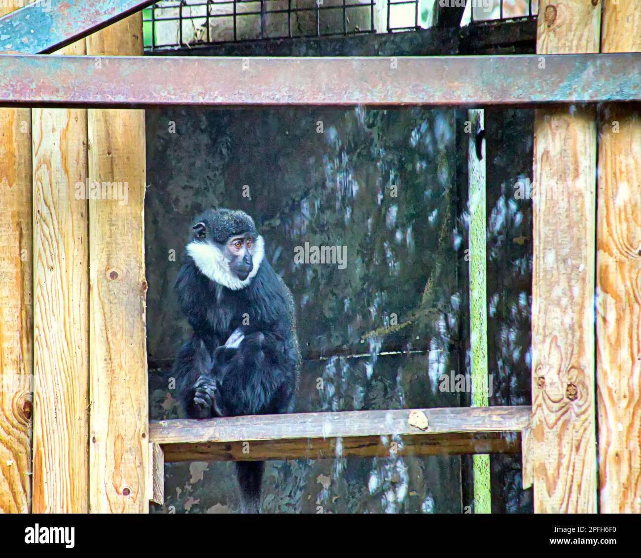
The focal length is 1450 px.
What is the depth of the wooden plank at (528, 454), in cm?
559.0
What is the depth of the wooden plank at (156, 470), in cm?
574.2
